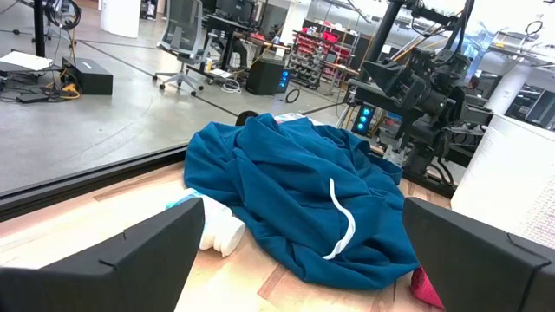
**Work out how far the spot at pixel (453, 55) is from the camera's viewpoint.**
About 56.5 centimeters.

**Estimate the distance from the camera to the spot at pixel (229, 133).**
That's 43.8 centimeters.

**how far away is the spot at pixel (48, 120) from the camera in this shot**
Estimated at 219.4 centimeters.

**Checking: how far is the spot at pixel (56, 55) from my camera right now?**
Somewhere near 319.4 centimeters.

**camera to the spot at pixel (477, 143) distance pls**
72.6 centimeters from the camera.

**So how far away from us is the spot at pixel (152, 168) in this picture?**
I'd estimate 40.4 centimeters.

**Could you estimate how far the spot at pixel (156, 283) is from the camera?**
Maybe 7.4 centimeters.

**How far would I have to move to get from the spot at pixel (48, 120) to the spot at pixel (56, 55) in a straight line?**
Roughly 153.0 centimeters.

